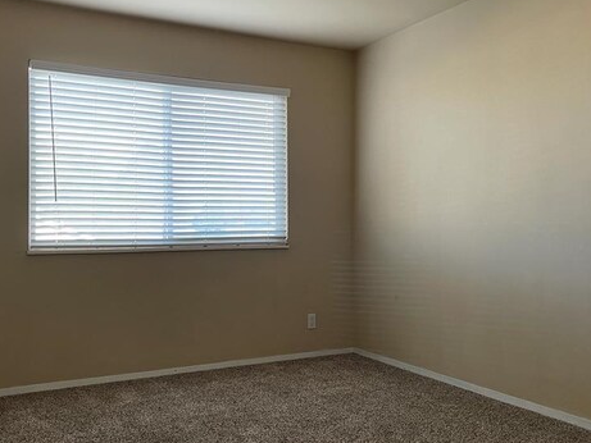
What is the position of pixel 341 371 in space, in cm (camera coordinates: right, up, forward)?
(34, -110, 440)

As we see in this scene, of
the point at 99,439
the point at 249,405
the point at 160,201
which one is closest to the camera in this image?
the point at 99,439

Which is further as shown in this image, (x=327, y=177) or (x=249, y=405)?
(x=327, y=177)

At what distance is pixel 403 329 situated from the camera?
454 cm

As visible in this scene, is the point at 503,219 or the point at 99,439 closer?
the point at 99,439

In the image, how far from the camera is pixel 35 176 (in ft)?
13.0

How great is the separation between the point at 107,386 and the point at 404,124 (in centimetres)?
282

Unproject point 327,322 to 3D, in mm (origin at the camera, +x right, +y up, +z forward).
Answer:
(266, -834, 4999)

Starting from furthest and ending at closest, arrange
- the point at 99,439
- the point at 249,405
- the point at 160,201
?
the point at 160,201, the point at 249,405, the point at 99,439

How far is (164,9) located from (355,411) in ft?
9.38

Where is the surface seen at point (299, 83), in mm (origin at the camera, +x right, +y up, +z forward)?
(32, 1109, 4899)

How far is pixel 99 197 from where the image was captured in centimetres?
414

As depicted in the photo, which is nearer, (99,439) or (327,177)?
(99,439)

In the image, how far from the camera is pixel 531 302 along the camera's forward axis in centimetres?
351

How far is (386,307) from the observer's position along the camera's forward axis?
4.73 meters

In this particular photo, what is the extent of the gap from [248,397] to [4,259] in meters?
1.77

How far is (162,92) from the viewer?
14.3ft

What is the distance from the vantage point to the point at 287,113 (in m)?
4.86

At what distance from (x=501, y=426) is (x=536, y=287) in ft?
2.73

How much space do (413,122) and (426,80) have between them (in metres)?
0.31

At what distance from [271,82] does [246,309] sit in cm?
178

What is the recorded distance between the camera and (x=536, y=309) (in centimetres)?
348

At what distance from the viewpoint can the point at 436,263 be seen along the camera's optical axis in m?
4.23
